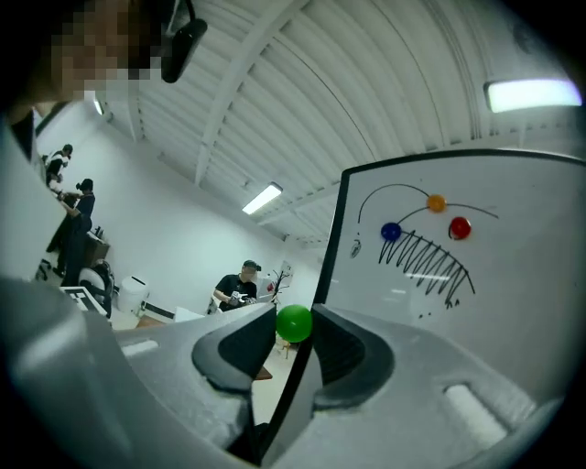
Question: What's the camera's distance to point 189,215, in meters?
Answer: approx. 2.472 m

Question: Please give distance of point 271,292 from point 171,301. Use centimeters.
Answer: approx. 207.5 cm

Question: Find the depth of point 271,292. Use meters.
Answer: approx. 2.890 m

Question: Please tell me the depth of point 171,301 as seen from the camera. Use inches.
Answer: approx. 79.5 in

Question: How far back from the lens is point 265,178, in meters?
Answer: approx. 2.167 m

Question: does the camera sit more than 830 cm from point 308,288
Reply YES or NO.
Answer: NO

